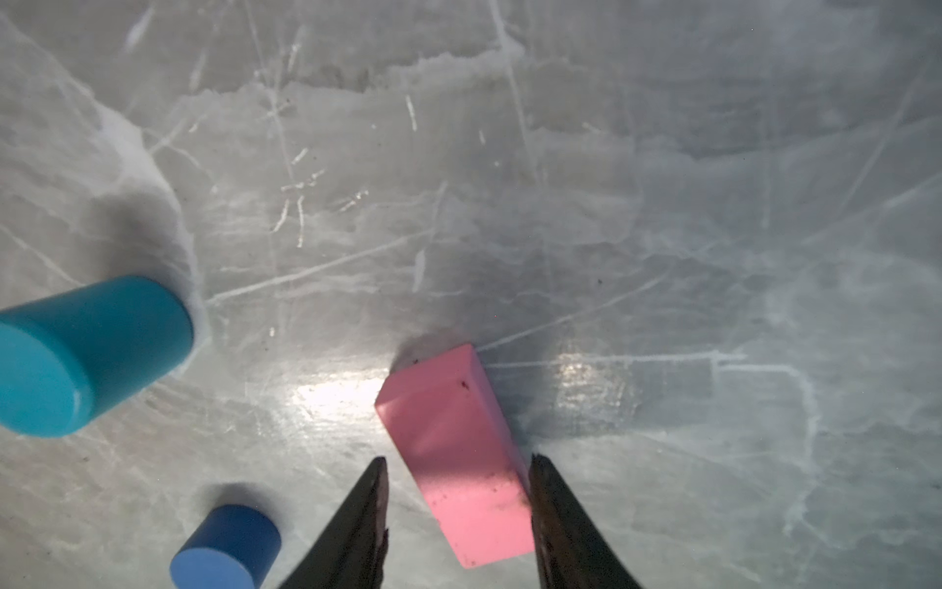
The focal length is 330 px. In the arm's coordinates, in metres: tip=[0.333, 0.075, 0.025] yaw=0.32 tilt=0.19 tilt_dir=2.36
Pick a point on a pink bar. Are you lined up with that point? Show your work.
Pink bar: at (436, 403)
Spot straight below the gripper: (457, 474)
Gap right in the picture: about -0.005 m
Gap up in the picture: about 0.024 m
Picture right, in the arm's axes = (cos(yaw), sin(yaw)) = (cos(0.32), sin(0.32)) = (0.949, 0.315)
Picture up, in the arm's axes = (-sin(yaw), cos(yaw)) = (-0.315, 0.949)
Move = gap right * picture right + gap up * picture up = -0.005 * (0.949, 0.315) + 0.024 * (-0.315, 0.949) = (-0.012, 0.021) m
New position = tip + move = (0.333, 0.075) + (-0.012, 0.021) = (0.321, 0.096) m
Distance to move = sqrt((-0.012)^2 + 0.021^2) = 0.024 m
Lined up (within 0.02 m)? 0.024 >= 0.02, so no
